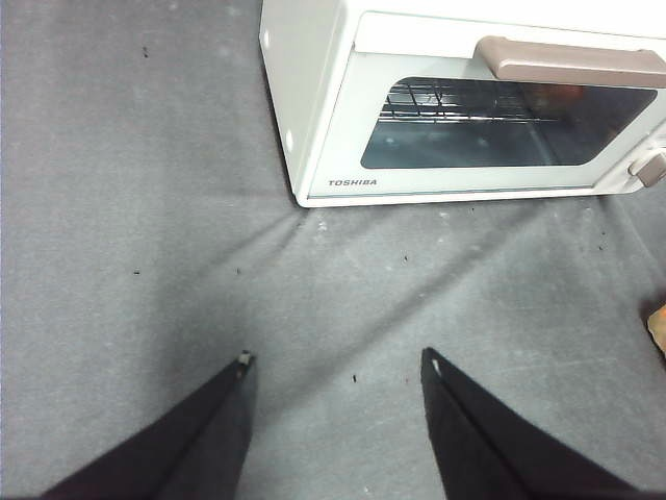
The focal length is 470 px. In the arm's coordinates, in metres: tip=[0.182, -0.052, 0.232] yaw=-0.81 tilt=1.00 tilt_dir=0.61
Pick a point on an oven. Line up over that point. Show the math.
Oven: at (343, 136)
Going straight down, the gripper lands at: (269, 498)
Gap right in the image ≈ 0.023 m
Gap up in the image ≈ 0.204 m
Image right, in the arm's axes = (cos(yaw), sin(yaw)) = (cos(-0.81), sin(-0.81)) = (0.689, -0.724)
Image up, in the arm's axes = (-sin(yaw), cos(yaw)) = (0.724, 0.689)
Move = gap right × image right + gap up × image up = 0.023 × (0.689, -0.724) + 0.204 × (0.724, 0.689) = (0.164, 0.124) m
Goal = tip + move = (0.182, -0.052) + (0.164, 0.124) = (0.346, 0.072) m
Length of the move = √(0.164² + 0.124²) = 0.206 m
Lined up already (within 0.02 m)? 0.206 ≥ 0.02, so no
